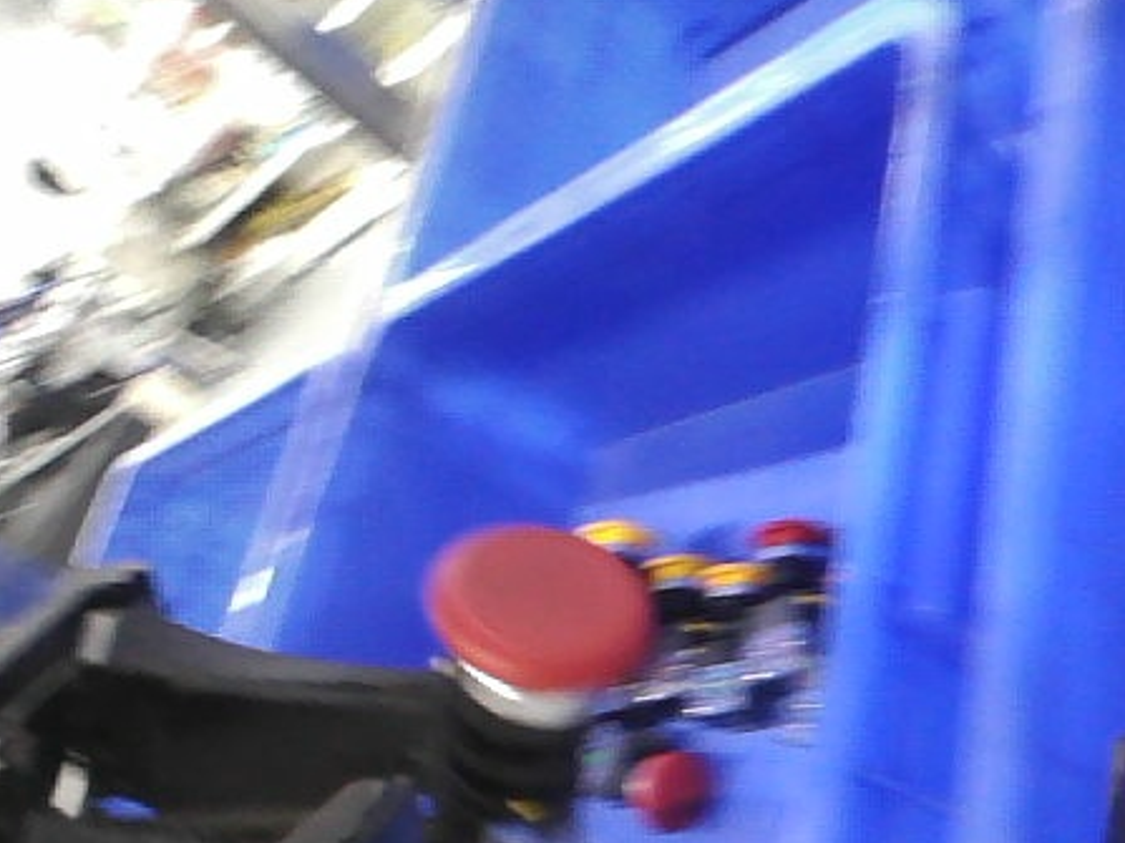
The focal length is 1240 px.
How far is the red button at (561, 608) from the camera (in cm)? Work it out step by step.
Actual span ~ 3.7 cm
Edges: (429, 608), (648, 608)
Apparent span = 648 - 429 = 219 px
Depth = focal length * actual span / apparent span = 1240 * 3.7 / 219 = 20.9 cm
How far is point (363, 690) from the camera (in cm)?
25.4
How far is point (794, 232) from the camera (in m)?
0.534
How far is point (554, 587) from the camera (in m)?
0.214
